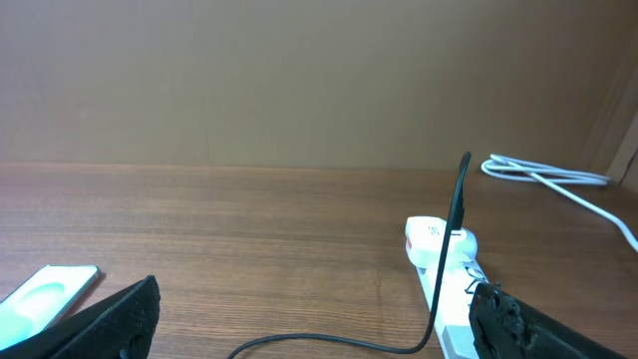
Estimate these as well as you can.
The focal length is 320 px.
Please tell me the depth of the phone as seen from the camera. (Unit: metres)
0.310 metres.

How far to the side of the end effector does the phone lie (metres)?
Left by 0.273 metres.

